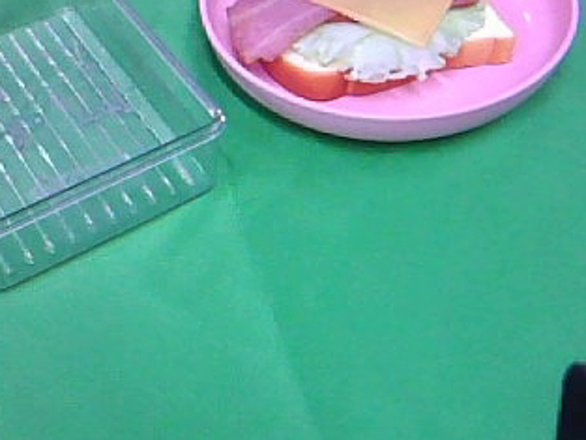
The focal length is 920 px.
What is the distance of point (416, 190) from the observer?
0.467 metres

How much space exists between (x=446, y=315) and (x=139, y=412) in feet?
0.467

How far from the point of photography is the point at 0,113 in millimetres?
499

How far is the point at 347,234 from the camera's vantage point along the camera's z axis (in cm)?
44.9

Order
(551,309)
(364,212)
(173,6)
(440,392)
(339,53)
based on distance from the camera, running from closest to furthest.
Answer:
(440,392) < (551,309) < (364,212) < (339,53) < (173,6)

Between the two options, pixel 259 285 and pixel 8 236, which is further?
pixel 259 285

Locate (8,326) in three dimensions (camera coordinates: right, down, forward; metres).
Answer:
(-0.128, 0.048, 0.415)

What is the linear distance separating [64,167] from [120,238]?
58 millimetres

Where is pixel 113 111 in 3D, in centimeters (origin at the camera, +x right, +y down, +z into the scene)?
(-9.8, -5.9, 50.0)

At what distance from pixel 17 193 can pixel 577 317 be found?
275 millimetres

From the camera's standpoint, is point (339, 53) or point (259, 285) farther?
point (339, 53)

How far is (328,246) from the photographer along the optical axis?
445 millimetres

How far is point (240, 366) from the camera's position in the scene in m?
0.403

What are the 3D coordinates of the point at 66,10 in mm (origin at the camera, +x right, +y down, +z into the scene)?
(-136, -126, 550)

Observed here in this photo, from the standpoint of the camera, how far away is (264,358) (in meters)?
0.406

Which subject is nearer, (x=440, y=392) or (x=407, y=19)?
(x=440, y=392)

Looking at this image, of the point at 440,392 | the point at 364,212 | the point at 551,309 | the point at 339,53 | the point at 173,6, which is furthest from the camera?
the point at 173,6

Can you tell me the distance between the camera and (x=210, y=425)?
0.386 m

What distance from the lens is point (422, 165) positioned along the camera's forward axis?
0.476 m

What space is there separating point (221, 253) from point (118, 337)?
64 millimetres

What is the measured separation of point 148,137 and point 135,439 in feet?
0.560

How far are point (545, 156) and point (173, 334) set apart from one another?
214 millimetres

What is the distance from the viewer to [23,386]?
39.6cm
